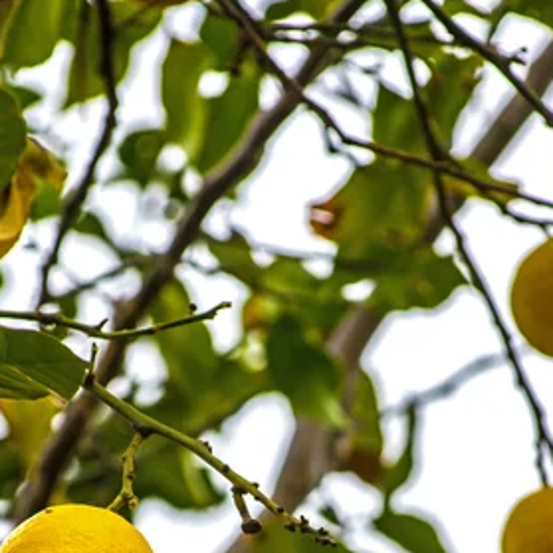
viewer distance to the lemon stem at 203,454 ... 82 centimetres
